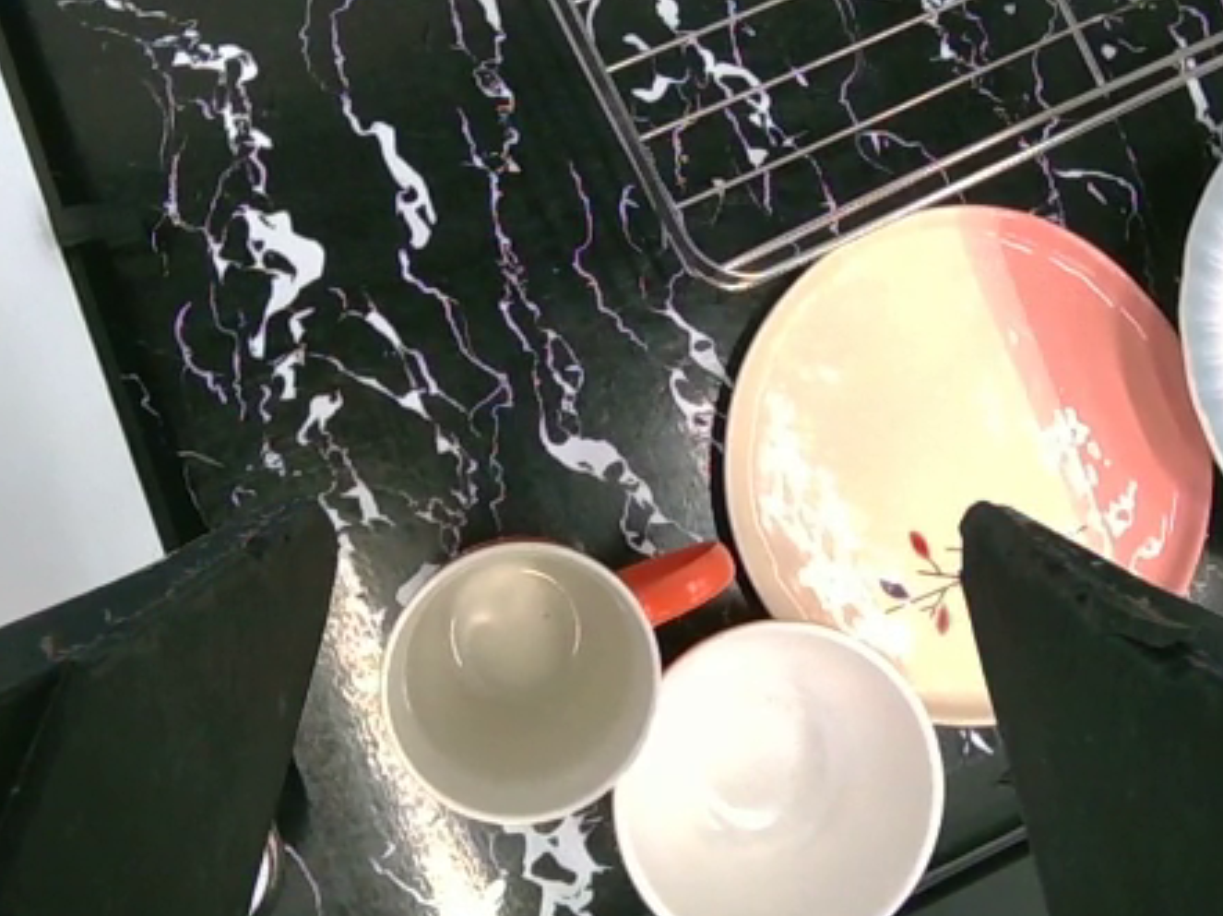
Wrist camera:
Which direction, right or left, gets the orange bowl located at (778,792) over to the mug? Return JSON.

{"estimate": "left"}

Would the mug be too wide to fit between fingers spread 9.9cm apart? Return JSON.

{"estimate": false}

